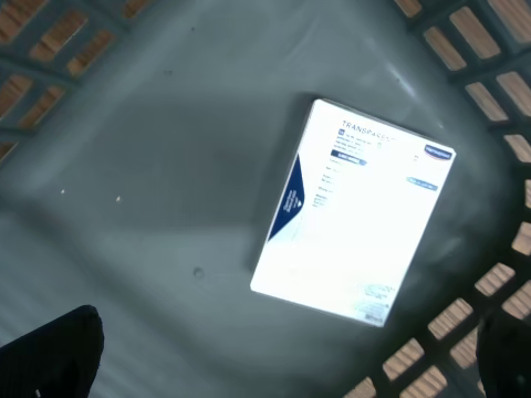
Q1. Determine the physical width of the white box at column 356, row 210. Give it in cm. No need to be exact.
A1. 8 cm

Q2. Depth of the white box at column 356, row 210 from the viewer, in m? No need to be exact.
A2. 0.20 m

